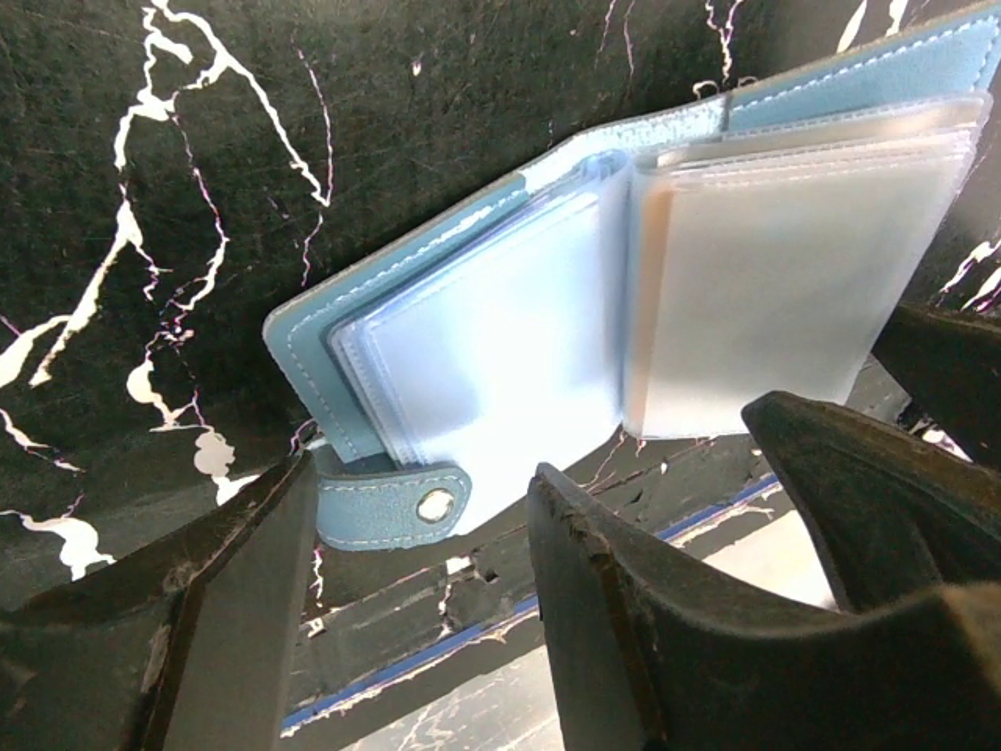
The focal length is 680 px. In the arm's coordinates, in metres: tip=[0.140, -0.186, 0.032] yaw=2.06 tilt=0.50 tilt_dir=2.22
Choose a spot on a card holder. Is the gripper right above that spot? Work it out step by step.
Card holder: pixel (667, 274)
Where the gripper would land: (408, 449)
Error right in the image ≈ 0.064 m
Error up in the image ≈ 0.028 m
Image right, in the arm's axes = (cos(yaw), sin(yaw)) = (cos(2.06), sin(2.06)) = (-0.470, 0.883)
Image up, in the arm's axes = (-sin(yaw), cos(yaw)) = (-0.883, -0.470)
Move = error right * image right + error up * image up = 0.064 * (-0.470, 0.883) + 0.028 * (-0.883, -0.470) = (-0.055, 0.043) m
New position = tip + move = (0.140, -0.186) + (-0.055, 0.043) = (0.085, -0.143) m
Length of the move = sqrt((-0.055)^2 + 0.043^2) = 0.070 m
Lined up (within 0.02 m)? 0.070 >= 0.02, so no
